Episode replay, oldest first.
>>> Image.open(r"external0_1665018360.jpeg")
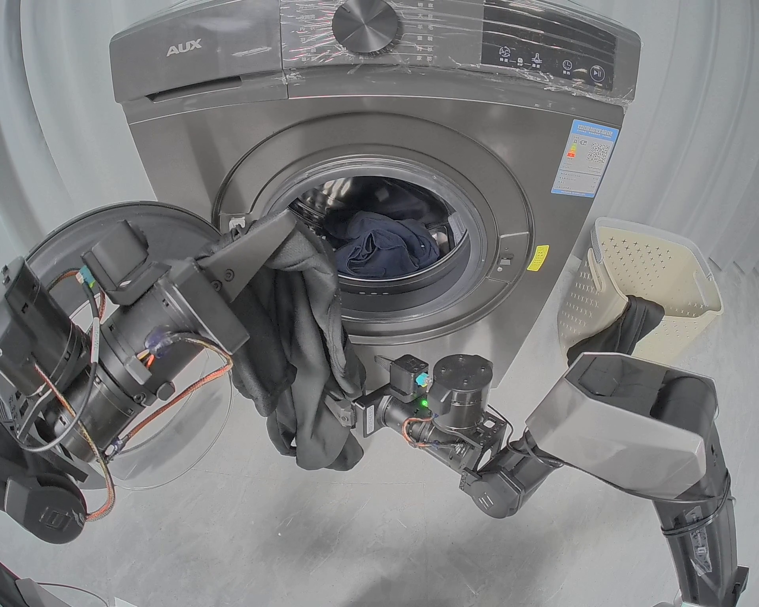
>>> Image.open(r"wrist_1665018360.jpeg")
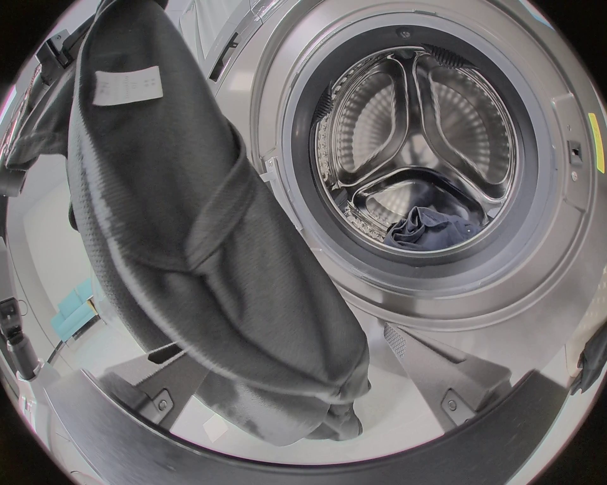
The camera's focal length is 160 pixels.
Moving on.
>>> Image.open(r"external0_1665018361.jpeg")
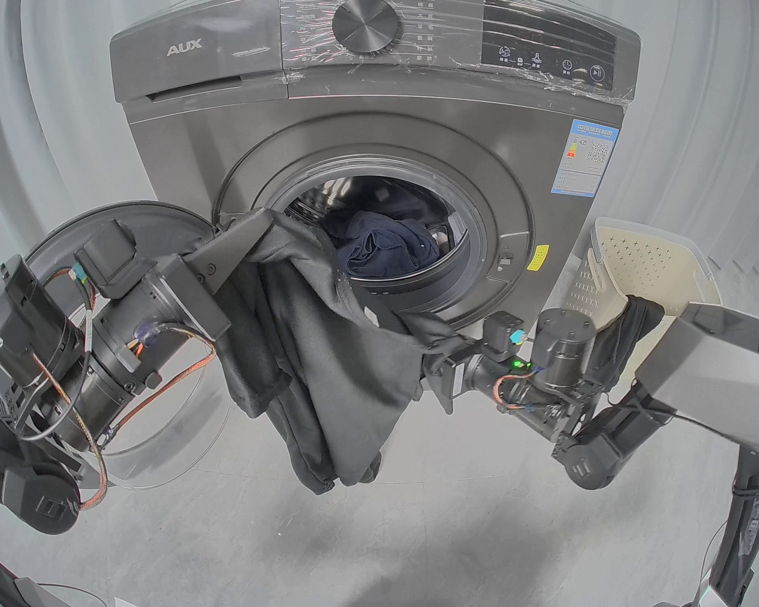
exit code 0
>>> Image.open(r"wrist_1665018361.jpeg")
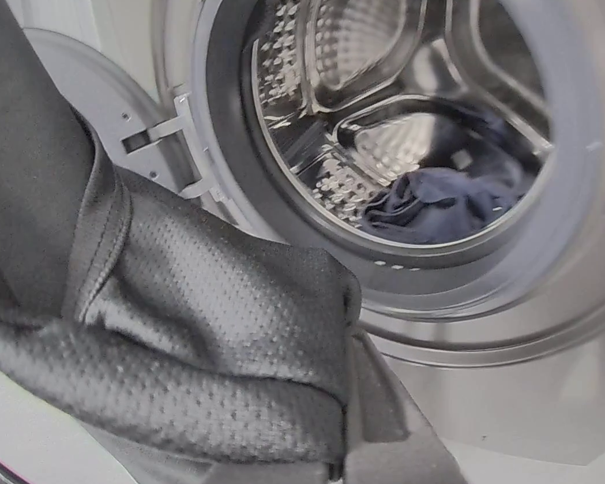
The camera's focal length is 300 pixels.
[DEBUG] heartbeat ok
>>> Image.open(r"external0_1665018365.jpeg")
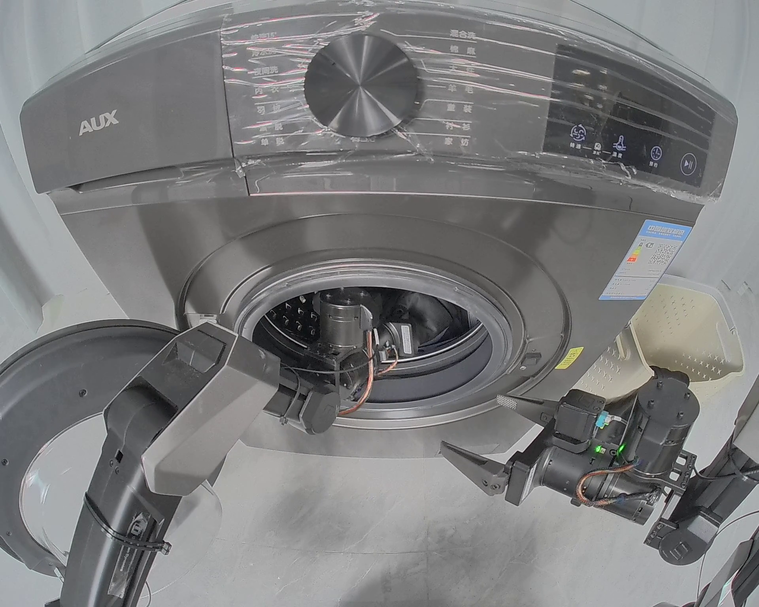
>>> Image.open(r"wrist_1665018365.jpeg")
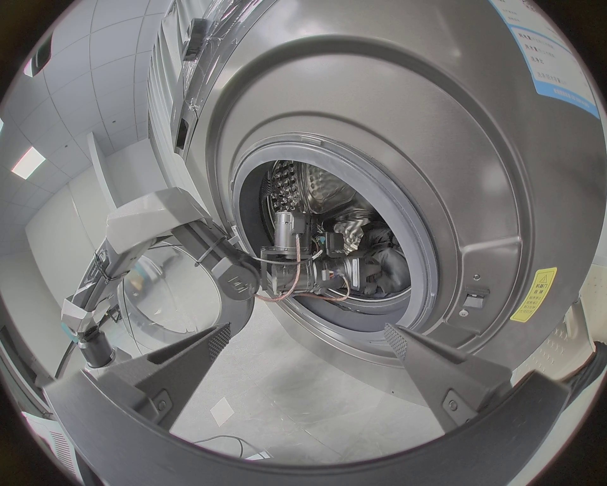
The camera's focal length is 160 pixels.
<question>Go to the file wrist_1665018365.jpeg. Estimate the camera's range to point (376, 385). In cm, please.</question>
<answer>Seen from the camera, point (376, 385) lies at a depth of 34.2 cm.</answer>
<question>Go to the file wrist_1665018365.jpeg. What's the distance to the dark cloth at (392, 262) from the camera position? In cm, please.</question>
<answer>The dark cloth at (392, 262) lies at roughly 28.9 cm from the camera.</answer>
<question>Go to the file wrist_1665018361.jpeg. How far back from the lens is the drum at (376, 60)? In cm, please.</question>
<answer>The drum at (376, 60) sits 40.2 cm from the camera.</answer>
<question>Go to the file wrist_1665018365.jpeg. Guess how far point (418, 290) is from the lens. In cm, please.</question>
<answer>Point (418, 290) lies at roughly 12.2 cm from the camera.</answer>
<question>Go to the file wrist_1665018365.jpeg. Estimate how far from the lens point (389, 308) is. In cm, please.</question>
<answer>In camera coordinates, point (389, 308) has a depth of 24.1 cm.</answer>
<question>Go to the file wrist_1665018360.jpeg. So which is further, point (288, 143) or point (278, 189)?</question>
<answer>Of the pair point (288, 143) and point (278, 189), the one farther out is point (278, 189).</answer>
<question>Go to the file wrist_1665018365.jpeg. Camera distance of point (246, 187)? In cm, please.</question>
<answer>The camera is separated from point (246, 187) by 22.6 cm.</answer>
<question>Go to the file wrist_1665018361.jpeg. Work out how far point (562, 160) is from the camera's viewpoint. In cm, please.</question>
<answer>Point (562, 160) sits 11.3 cm from the camera.</answer>
